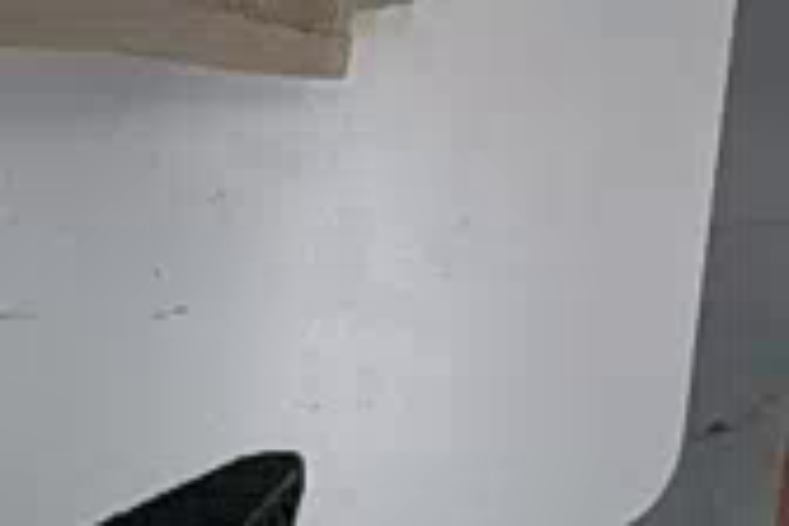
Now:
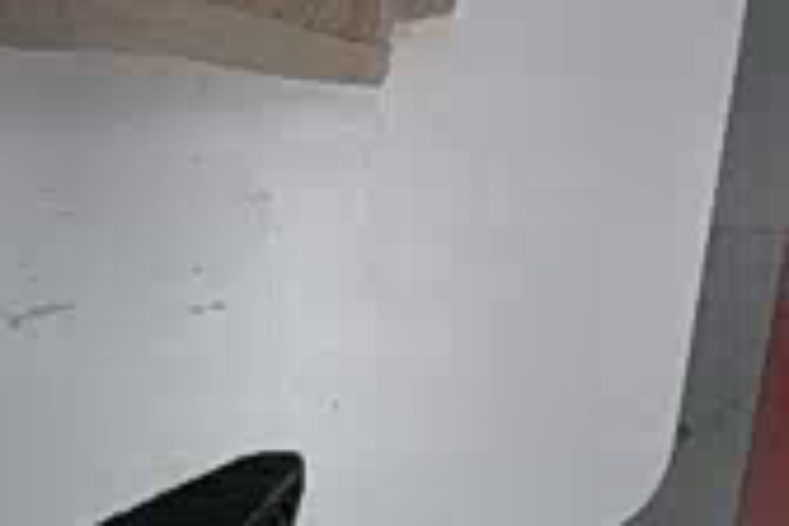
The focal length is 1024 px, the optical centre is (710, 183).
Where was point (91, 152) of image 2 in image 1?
[34, 155]
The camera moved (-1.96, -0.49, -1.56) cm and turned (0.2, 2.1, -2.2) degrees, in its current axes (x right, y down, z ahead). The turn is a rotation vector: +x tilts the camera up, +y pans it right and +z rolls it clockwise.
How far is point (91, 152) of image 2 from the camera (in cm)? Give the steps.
In image 1: (34, 155)
Lens distortion: small
With the camera's turn undone = (34, 155) rotated by (-0.2, -2.1, 2.2) degrees = (-20, 131)
Parallax in x = -20 - 91 = -111 px
Pixels from centre = -20 - 710 = -730 px
Depth = (focal length * move right - pixels from centre * move ahead) / parallax = (1024 * (-1.96) - (-730) * (-1.56)) / (-111) = (-2007.04 - 1138.8) / (-111) = -3145.84 / (-111) = 28.3 cm
